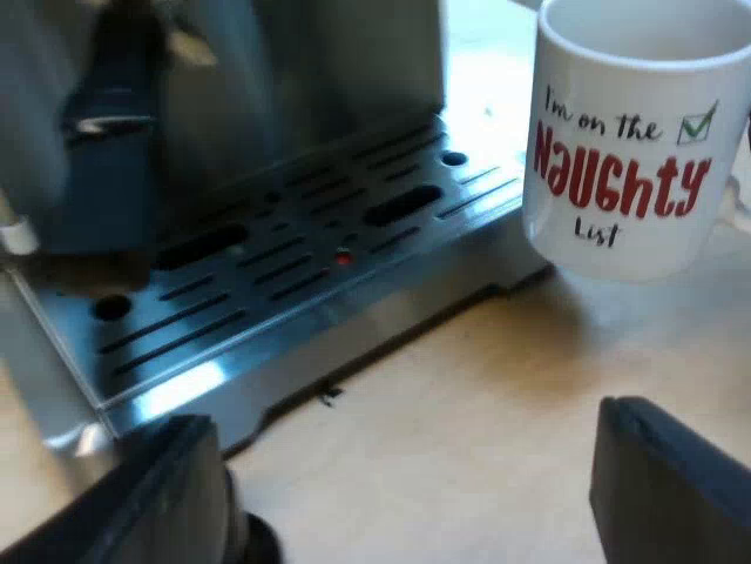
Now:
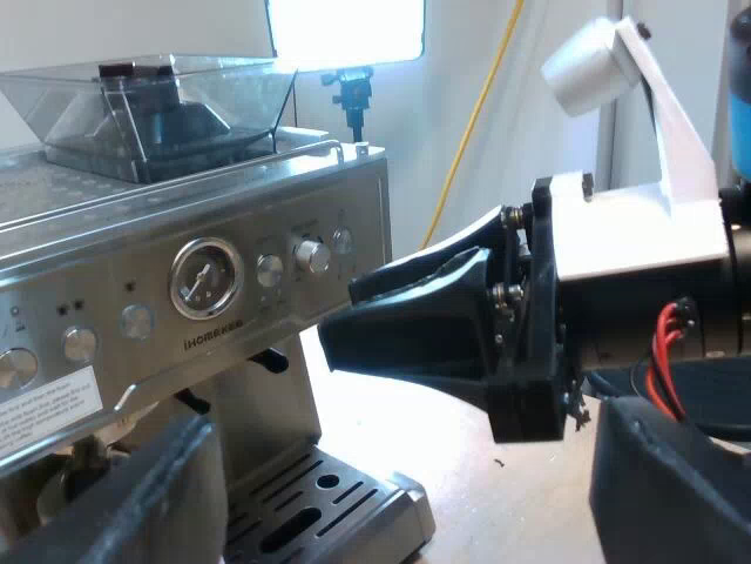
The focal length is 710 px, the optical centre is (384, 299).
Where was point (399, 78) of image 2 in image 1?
out of view
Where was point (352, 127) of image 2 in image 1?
out of view
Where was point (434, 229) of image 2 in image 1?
out of view
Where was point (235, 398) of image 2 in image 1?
[348, 22]
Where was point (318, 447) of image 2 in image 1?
[441, 118]
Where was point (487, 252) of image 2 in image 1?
out of view
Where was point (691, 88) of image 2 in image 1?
out of view
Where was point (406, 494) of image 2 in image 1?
hidden
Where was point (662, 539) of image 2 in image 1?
on the gripper
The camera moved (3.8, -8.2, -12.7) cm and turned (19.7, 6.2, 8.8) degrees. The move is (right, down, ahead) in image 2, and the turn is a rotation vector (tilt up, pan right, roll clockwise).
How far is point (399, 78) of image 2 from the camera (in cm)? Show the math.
In image 1: out of view, so can't triangulate
Depth ≈ 156.5 cm
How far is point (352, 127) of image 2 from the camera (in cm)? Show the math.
In image 1: out of view, so can't triangulate
Depth ≈ 133.3 cm
